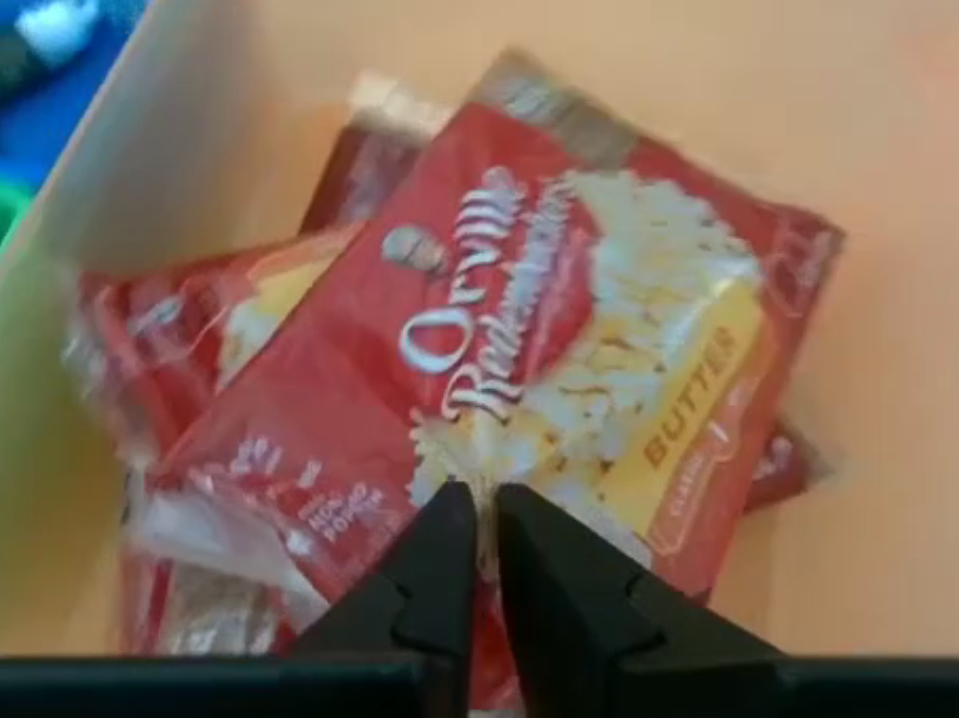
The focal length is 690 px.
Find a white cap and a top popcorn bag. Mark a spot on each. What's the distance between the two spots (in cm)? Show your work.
White cap: pixel (68, 32), depth ≈ 22.4 cm
Top popcorn bag: pixel (537, 338), depth ≈ 13.6 cm
Difference across the image ≈ 17.6 cm
Depth difference = 22.4 − 13.6 = 8.8 cm
Total distance = √(difference across the image² + depth difference²) = √(17.6² + 8.8²) = 19.7 cm
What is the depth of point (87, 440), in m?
0.162
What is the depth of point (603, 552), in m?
0.080
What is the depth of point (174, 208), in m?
0.175
